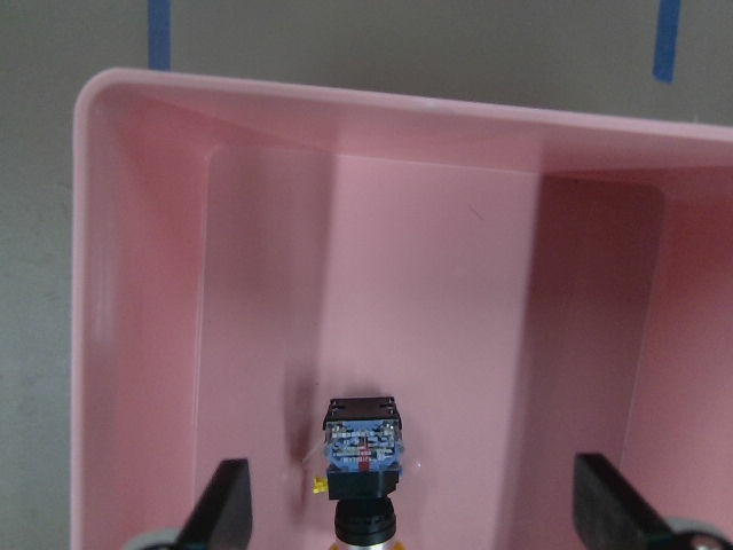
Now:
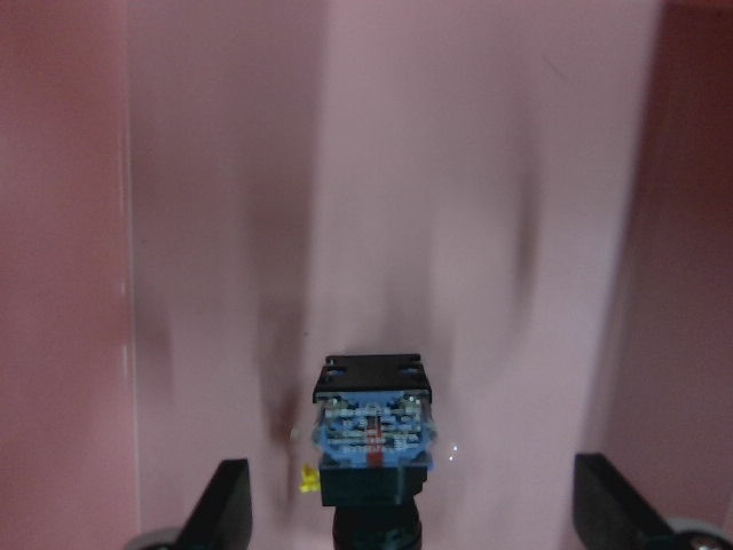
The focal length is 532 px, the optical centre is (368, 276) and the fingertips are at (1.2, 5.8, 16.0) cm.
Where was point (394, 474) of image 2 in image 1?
[376, 477]
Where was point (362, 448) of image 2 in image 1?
[356, 459]
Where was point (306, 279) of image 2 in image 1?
[318, 348]
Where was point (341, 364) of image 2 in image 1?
[341, 404]
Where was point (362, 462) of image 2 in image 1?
[355, 468]
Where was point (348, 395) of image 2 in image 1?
[347, 423]
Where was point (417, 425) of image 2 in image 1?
[391, 443]
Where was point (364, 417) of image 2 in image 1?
[357, 438]
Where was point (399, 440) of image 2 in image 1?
[379, 453]
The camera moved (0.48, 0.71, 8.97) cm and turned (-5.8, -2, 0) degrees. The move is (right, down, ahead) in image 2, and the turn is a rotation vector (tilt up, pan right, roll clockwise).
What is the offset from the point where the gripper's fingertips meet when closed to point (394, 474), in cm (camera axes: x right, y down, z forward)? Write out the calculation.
In image 1: (376, 477)
Lens distortion: small
Without the rotation = (376, 477) rotated by (5.8, 2, 0) degrees = (394, 418)
Disparity in y = 418 - 474 = -56 px
Pixels from centre = 418 - 276 = 142 px
Depth = (focal length * move down - pixels from centre * move ahead) / disparity = (532 * 0.71 - 142 * 8.97) / (-56) = (377.72 - 1273.74) / (-56) = -896.02 / (-56) = 16.0 cm
Right of the camera = (x - centre x) * depth / focal length = (394 - 368) * 16.0 / 532 = 0.8 cm
Down from the camera = (y - centre y) * depth / focal length = (474 - 276) * 16.0 / 532 = 6.0 cm
From the fingertips = (right, down, depth) - fingertips = (0.8, 6.0, 16.0) - (1.2, 5.8, 16.0) = (-0.4, 0.2, 0.0) cm
Between the fingers? yes
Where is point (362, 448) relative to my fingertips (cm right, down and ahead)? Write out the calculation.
In image 1: (356, 459)
Lens distortion: small
Without the rotation = (356, 459) rotated by (5.8, 2, 0) degrees = (375, 401)
Disparity in y = 401 - 448 = -47 px
Pixels from centre = 401 - 276 = 125 px
Depth = (focal length * move down - pixels from centre * move ahead) / disparity = (532 * 0.71 - 125 * 8.97) / (-47) = (377.72 - 1121.25) / (-47) = -743.53 / (-47) = 15.8 cm
Right of the camera = (x - centre x) * depth / focal length = (362 - 368) * 15.8 / 532 = -0.2 cm
Down from the camera = (y - centre y) * depth / focal length = (448 - 276) * 15.8 / 532 = 5.1 cm
From the fingertips = (right, down, depth) - fingertips = (-0.2, 5.1, 15.8) - (1.2, 5.8, 16.0) = (-1.4, -0.7, -0.2) cm
Between the fingers? yes
